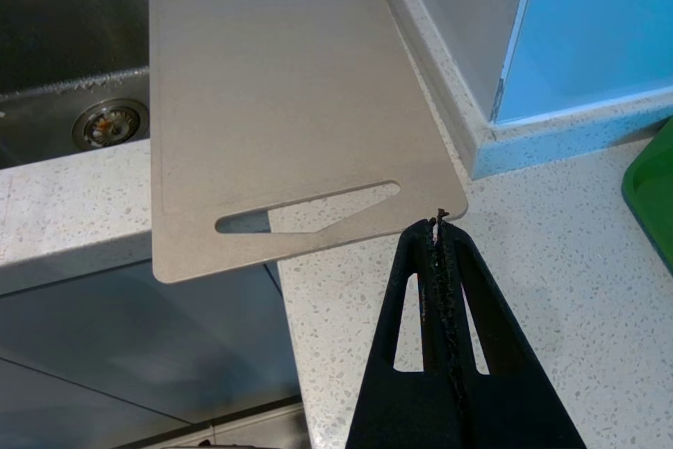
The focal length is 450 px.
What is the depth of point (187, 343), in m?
0.589
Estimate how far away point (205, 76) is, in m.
0.427
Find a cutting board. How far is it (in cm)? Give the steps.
Position in the image: (292, 117)
Edges: (151, 141), (439, 136)
Span in the image = √((439 - 151)² + (141 - 136)²) = 288 px
True span ≈ 25.3 cm
Distance = focal length · true span / span in the image = 450 · 25.3 / 288 = 39.5 cm
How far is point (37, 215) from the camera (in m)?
0.359
